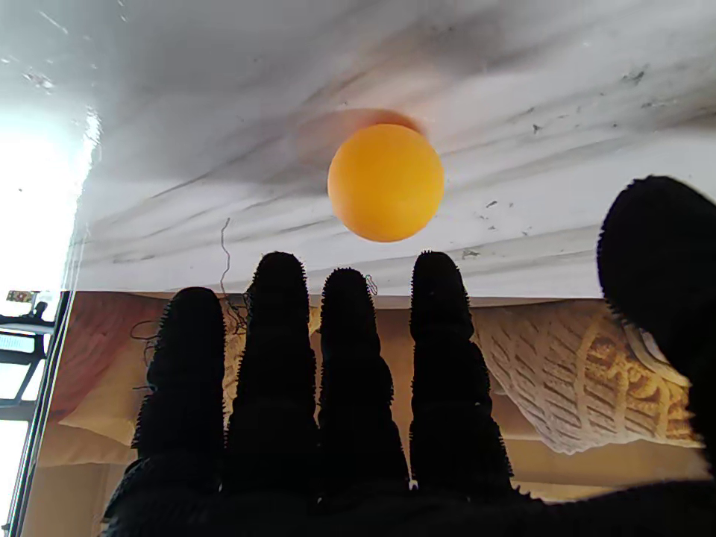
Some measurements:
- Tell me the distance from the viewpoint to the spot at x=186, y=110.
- 0.135 meters
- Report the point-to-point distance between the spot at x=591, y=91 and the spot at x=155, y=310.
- 0.599 meters
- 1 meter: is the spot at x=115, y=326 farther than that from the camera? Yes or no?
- no
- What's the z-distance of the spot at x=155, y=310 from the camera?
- 0.585 meters
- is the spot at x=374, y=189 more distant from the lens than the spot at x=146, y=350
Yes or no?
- no
